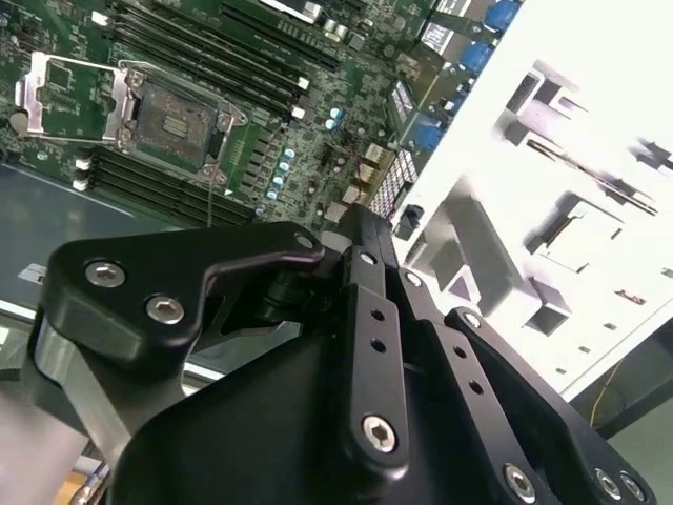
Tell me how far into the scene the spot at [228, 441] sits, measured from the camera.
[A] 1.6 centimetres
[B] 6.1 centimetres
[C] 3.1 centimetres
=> B
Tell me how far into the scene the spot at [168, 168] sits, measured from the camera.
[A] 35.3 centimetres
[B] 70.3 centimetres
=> A
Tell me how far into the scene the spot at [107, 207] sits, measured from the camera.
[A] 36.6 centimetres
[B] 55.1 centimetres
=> A
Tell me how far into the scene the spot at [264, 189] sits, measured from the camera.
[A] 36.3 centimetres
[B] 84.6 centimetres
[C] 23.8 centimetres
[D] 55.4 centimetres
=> A
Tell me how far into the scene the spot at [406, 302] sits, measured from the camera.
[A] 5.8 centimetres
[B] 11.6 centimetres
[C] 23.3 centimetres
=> B
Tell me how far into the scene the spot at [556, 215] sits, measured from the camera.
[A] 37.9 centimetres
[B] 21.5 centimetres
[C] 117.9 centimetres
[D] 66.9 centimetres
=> A
